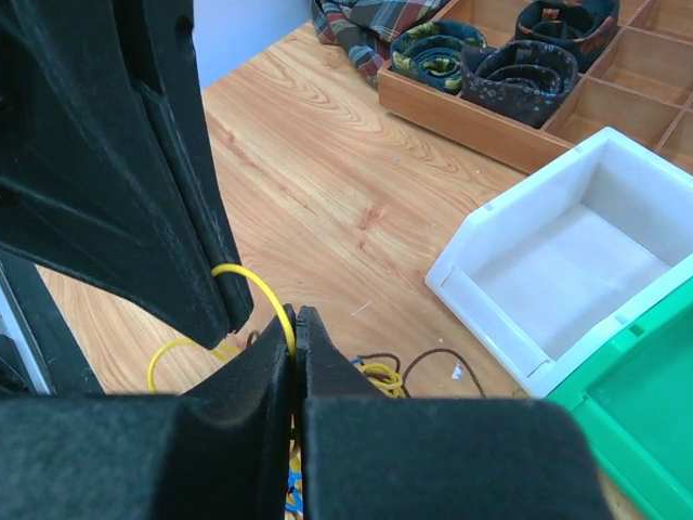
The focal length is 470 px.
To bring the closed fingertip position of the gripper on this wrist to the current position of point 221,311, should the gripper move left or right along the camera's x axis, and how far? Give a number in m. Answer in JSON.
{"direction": "left", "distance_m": 0.020}

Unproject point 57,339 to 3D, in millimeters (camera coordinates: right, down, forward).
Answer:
(-280, 77, 433)

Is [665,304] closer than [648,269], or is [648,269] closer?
[665,304]

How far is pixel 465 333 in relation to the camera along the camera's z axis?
14.93 inches

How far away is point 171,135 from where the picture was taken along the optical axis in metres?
0.109

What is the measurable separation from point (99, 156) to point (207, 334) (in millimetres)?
57

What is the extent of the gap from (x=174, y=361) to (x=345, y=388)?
35.4 cm

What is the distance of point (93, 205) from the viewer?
114 millimetres

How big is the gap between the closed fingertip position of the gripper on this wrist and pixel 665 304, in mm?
251

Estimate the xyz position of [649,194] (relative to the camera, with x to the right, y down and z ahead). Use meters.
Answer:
(0.228, -0.050, 0.363)

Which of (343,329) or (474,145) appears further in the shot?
(474,145)

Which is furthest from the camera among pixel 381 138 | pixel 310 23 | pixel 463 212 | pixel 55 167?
pixel 310 23

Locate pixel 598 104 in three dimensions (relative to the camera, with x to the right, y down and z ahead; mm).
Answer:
(237, -147, 450)

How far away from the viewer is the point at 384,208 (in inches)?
18.08

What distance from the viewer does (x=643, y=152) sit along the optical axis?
35.5 cm

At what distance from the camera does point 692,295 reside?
292 millimetres

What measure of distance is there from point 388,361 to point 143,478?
0.354 meters

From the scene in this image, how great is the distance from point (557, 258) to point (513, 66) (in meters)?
0.192

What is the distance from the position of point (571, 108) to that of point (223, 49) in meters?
0.448

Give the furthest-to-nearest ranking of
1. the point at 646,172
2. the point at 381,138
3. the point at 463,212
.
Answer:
1. the point at 381,138
2. the point at 463,212
3. the point at 646,172

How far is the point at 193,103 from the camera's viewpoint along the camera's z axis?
11.4cm

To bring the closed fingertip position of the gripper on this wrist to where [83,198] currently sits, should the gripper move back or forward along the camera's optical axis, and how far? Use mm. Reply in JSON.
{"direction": "back", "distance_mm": 35}

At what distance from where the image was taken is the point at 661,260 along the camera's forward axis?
0.388m

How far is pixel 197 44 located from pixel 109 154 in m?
0.592

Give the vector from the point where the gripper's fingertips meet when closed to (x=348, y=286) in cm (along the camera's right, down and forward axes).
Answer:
(1.6, 0.5, 26.8)

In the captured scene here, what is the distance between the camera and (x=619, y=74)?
1.632 ft
